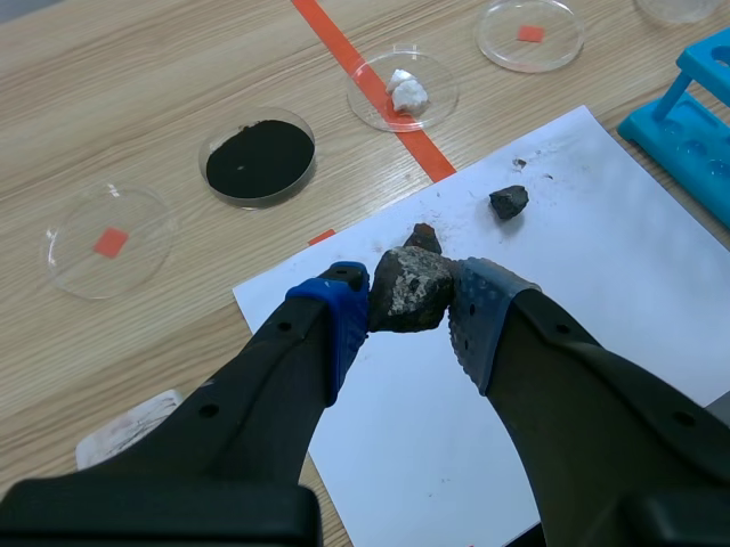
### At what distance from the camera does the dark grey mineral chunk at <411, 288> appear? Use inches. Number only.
5.5

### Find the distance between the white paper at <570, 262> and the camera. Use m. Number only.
0.293

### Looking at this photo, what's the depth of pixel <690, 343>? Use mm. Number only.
268

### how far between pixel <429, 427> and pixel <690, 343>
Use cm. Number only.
16.7

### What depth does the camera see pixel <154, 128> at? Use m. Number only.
0.361

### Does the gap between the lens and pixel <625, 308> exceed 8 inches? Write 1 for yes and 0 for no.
1

